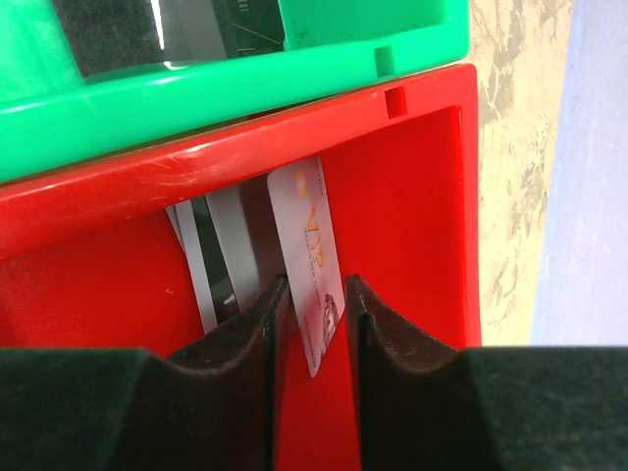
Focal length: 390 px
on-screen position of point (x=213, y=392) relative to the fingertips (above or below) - Below.
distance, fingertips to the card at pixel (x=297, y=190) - 36 millimetres.
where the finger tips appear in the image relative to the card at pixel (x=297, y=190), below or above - Below.
